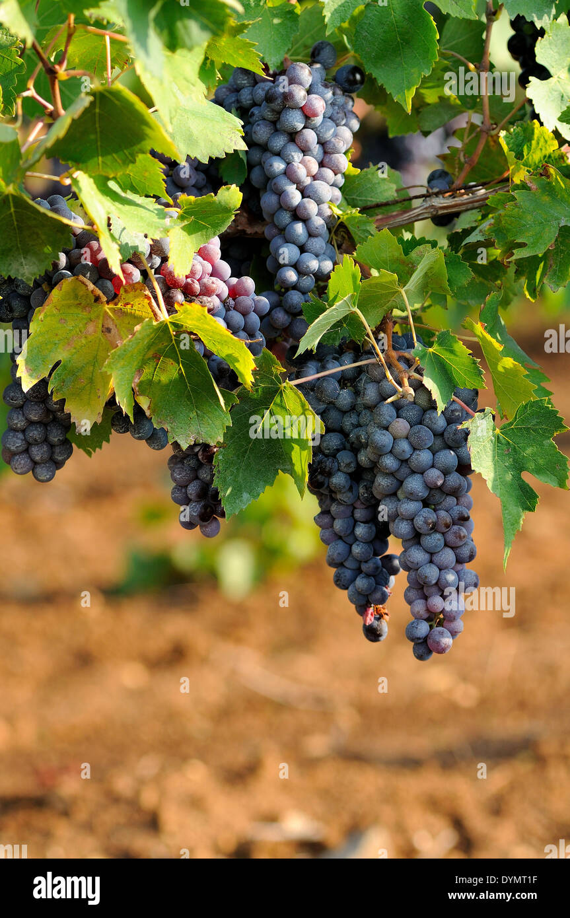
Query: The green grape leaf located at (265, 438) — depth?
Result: The green grape leaf located at (265, 438) is at a depth of 821 millimetres.
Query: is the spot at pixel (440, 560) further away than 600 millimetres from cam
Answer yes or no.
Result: yes
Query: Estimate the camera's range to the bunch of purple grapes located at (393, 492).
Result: The bunch of purple grapes located at (393, 492) lies at roughly 829 millimetres from the camera.
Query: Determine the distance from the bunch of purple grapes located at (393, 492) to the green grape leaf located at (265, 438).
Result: distance from the bunch of purple grapes located at (393, 492) to the green grape leaf located at (265, 438) is roughly 89 millimetres
